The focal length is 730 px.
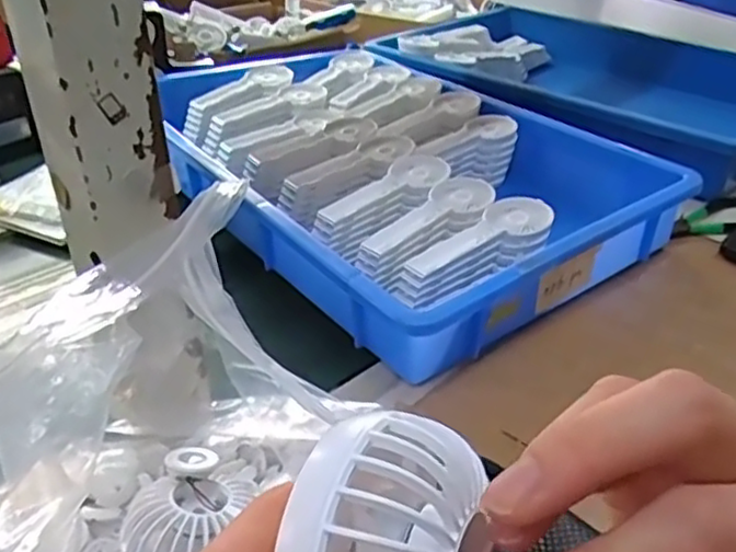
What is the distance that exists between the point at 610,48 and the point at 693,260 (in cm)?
56.2

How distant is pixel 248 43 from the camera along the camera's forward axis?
1.050 m

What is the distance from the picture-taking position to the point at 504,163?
0.809m

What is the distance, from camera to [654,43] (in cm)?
111.7

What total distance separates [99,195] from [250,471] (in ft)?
0.505

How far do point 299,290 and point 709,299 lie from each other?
14.40 inches

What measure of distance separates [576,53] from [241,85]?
0.587m

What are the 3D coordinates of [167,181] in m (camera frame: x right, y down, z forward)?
(-0.090, -0.043, 0.332)

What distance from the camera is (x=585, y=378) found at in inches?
21.32

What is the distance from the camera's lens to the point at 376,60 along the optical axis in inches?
38.20

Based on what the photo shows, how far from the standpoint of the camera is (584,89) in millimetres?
1185

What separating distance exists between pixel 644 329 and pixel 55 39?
489mm

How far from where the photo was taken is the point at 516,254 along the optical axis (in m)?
0.605

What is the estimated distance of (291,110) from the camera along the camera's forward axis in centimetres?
84.4

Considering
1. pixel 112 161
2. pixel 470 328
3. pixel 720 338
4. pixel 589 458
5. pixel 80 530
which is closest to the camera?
pixel 589 458

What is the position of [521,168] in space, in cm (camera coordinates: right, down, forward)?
(17.4, -12.2, 81.9)

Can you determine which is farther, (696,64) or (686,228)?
(696,64)

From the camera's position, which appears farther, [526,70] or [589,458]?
[526,70]

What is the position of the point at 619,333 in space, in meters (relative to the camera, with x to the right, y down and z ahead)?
(0.205, 0.047, 0.588)

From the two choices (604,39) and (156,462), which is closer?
(156,462)

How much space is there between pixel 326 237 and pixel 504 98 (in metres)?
0.340

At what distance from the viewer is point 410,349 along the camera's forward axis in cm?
51.9

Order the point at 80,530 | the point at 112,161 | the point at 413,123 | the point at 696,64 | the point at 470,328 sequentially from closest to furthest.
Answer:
the point at 112,161
the point at 80,530
the point at 470,328
the point at 413,123
the point at 696,64
